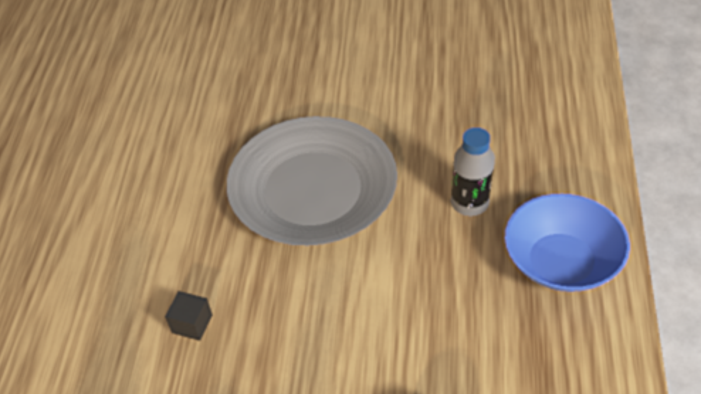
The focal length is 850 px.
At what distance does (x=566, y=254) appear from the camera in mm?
972

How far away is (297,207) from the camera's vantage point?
103.4cm

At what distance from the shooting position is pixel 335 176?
1.064 meters

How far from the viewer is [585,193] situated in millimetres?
1033

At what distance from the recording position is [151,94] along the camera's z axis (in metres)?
1.184

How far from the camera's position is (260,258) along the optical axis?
992 mm

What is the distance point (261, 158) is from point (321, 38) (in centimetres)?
25.0

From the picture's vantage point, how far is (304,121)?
1103 mm

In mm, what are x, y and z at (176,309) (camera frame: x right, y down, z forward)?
(-189, 122, 908)

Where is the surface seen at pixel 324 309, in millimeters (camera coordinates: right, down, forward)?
(-29, 126, 942)

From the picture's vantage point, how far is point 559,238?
3.235 feet

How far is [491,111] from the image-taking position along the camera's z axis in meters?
1.129

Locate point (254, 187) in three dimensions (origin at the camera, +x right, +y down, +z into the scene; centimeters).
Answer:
(-11.9, -1.2, 105.2)
